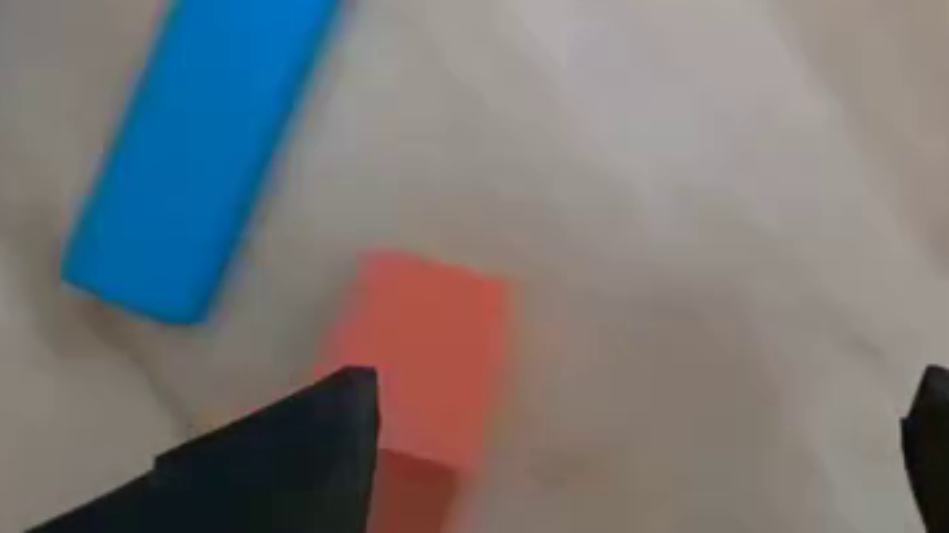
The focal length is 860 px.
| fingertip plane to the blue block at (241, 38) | 5.8 centimetres |
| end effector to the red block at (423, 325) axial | 4.0 centimetres |
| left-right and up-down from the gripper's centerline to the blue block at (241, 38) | Left: 6.8 centimetres; up: 3.9 centimetres |
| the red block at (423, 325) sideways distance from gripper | Left: 3.6 centimetres |
